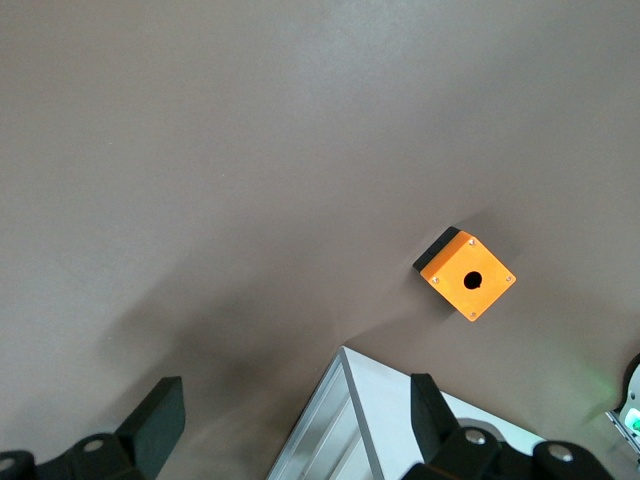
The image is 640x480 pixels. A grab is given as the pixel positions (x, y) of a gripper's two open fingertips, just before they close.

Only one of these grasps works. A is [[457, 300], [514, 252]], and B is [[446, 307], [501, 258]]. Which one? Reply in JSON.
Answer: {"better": "B", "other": "finger_hits_object"}

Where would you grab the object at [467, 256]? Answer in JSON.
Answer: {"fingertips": [[431, 293], [489, 246]]}

